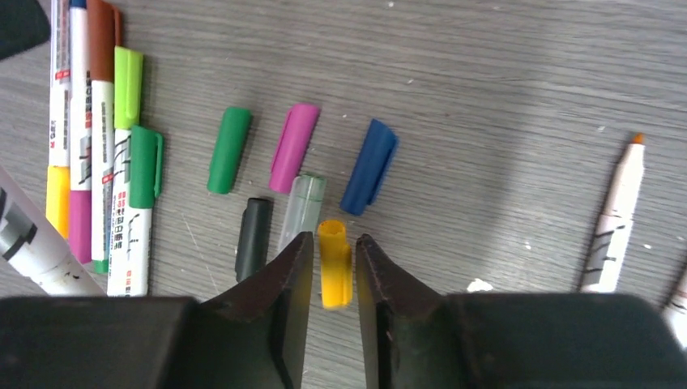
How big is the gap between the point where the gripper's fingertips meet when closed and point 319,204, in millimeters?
20

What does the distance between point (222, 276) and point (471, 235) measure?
122 mm

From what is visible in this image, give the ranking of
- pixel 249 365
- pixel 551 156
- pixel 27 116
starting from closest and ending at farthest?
pixel 249 365 → pixel 551 156 → pixel 27 116

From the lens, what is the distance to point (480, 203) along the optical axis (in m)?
0.15

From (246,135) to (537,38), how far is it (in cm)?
13.5

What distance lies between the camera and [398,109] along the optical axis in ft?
0.51

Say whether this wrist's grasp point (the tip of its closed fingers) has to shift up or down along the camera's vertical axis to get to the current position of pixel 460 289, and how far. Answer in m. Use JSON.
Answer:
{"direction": "down", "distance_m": 0.022}

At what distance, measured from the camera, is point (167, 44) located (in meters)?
0.18

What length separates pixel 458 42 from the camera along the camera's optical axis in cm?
14.9

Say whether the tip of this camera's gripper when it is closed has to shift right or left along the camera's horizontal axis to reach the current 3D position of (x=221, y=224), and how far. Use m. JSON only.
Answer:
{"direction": "left", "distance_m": 0.056}

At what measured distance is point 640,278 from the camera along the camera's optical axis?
0.463 feet

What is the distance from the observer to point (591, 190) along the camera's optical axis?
0.468ft

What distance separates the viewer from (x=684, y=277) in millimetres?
135

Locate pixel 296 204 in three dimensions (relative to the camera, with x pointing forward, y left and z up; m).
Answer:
(0.159, 0.019, -0.003)

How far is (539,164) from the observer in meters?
0.15

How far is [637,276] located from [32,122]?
1.016 feet

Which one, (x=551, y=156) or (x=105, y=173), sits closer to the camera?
(x=551, y=156)

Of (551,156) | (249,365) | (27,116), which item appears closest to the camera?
(249,365)

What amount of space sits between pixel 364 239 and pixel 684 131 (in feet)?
0.43

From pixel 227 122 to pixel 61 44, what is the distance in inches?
4.02

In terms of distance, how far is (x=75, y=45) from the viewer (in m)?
0.17

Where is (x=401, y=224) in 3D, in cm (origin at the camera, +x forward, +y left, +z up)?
(15.9, -2.8, -1.2)

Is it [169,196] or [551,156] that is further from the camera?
[169,196]

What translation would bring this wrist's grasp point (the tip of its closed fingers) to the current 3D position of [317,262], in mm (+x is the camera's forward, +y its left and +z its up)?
(19, 7, -13)

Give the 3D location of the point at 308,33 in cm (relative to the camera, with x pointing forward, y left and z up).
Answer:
(16.2, 1.4, 7.7)

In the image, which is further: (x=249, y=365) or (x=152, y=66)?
(x=152, y=66)
